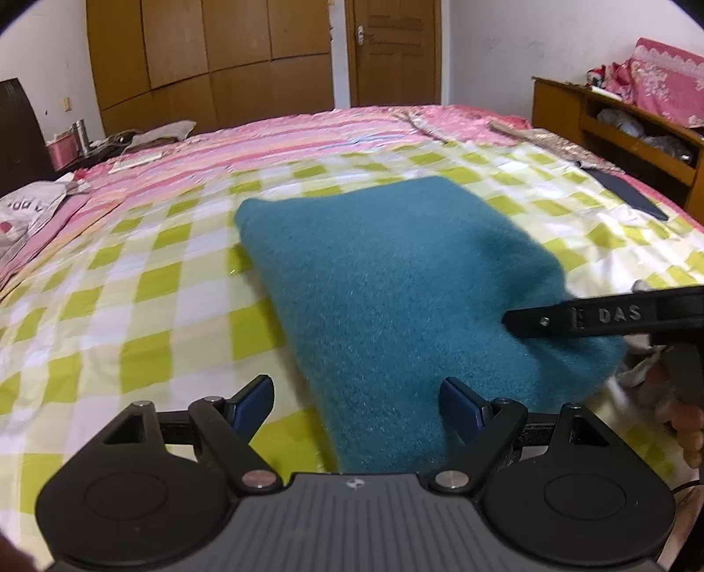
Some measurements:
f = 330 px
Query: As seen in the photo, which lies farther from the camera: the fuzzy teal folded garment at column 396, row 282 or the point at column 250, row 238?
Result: The point at column 250, row 238.
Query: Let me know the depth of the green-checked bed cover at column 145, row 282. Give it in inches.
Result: 12.4 inches.
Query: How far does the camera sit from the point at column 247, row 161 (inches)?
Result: 25.4 inches.
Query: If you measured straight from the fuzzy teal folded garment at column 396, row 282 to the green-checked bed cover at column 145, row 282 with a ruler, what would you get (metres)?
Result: 0.286 metres.
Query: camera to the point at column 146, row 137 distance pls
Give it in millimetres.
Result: 1150 millimetres.
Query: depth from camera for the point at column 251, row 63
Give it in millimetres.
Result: 1630 millimetres.
